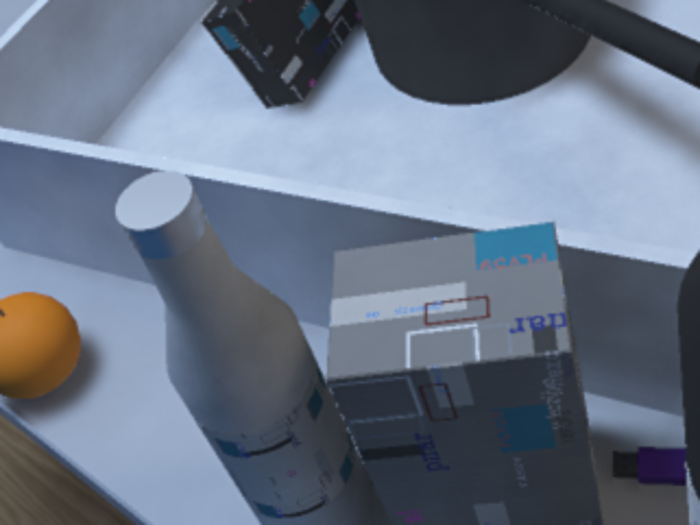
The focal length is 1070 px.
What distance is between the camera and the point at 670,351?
0.509 m

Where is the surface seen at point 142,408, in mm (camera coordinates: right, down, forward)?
(-121, 84, 637)

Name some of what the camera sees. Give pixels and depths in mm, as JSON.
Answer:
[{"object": "bottle", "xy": [247, 375], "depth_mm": 443}, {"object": "pot", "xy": [502, 22], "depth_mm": 678}, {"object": "box", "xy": [291, 1], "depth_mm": 754}]

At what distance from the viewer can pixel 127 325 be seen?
0.682 m

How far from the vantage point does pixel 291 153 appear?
74.5cm

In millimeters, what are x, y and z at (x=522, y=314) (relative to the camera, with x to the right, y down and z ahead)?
(67, 20, 416)

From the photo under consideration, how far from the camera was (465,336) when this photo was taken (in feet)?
1.366

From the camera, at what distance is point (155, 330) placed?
674 millimetres

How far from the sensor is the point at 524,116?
2.335 feet

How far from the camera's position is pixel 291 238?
1.904ft

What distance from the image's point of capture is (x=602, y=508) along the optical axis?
1.731 ft
